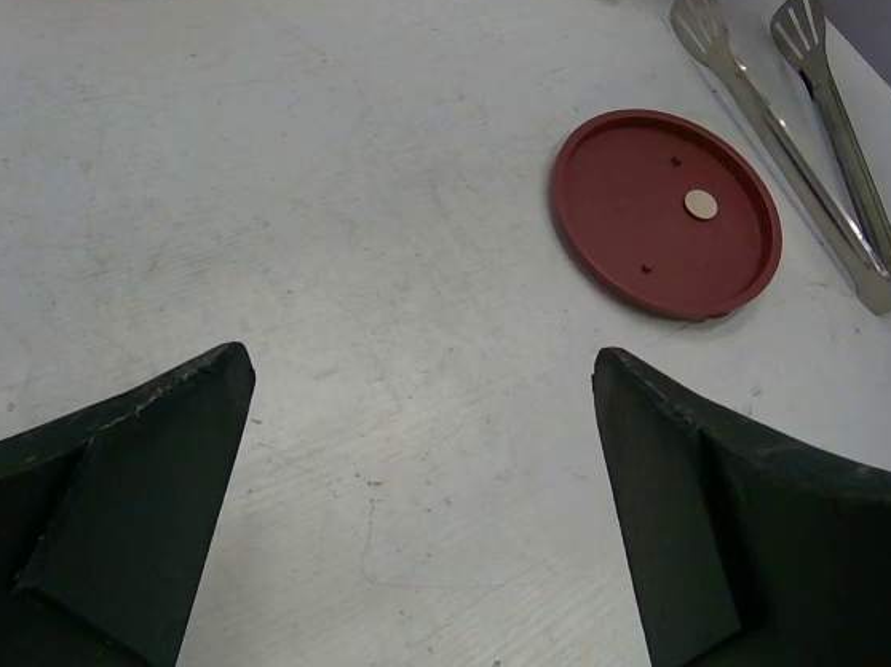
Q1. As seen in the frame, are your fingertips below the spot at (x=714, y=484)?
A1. No.

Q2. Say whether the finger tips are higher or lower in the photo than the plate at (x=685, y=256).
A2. Lower.

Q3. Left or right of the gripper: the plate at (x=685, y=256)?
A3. Right.

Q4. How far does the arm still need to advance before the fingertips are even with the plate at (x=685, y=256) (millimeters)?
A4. 169mm.

